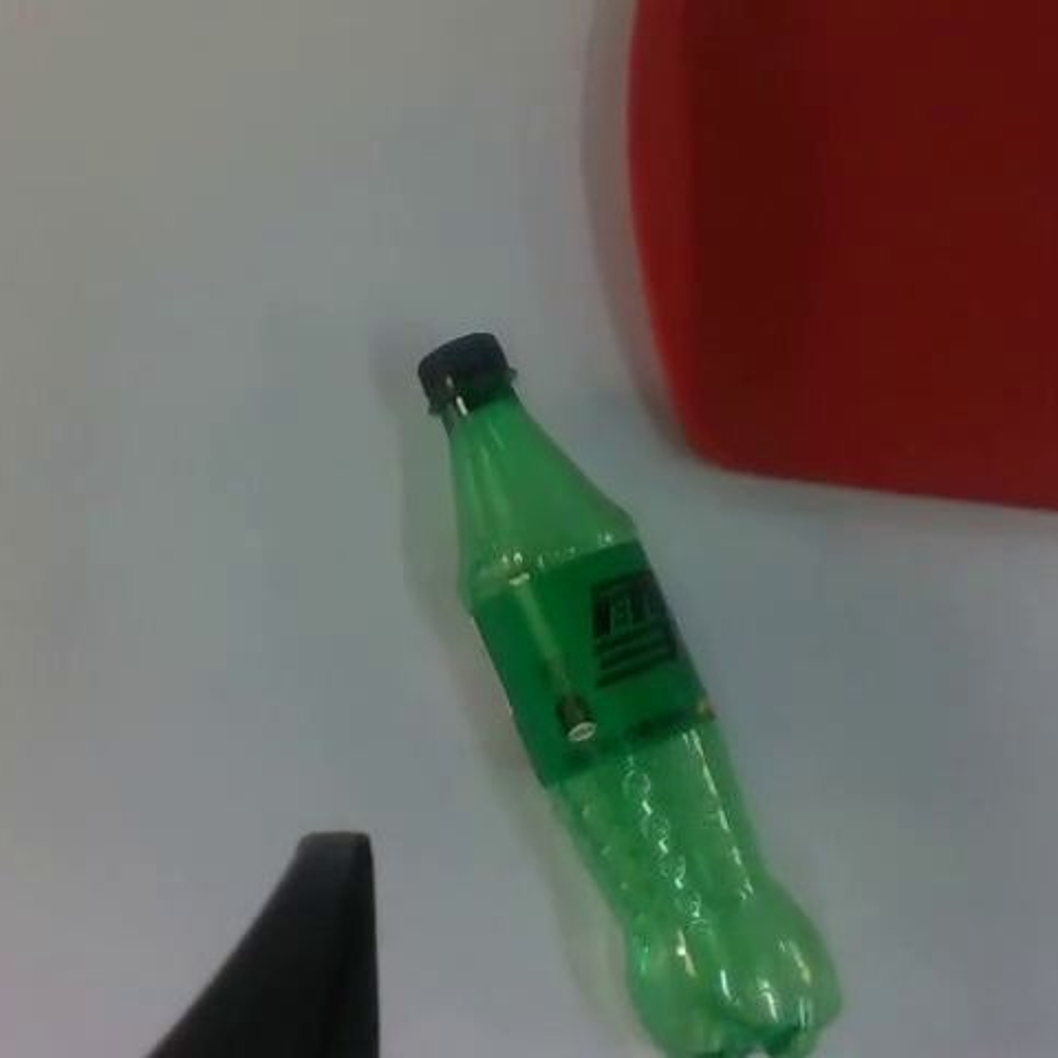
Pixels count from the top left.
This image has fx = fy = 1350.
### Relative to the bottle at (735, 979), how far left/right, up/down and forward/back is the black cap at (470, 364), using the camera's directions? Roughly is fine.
left by 8 cm, up by 19 cm and forward by 4 cm

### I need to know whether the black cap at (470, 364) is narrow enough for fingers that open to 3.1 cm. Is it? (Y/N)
Y

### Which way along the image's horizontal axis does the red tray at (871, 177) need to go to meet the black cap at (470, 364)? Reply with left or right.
left

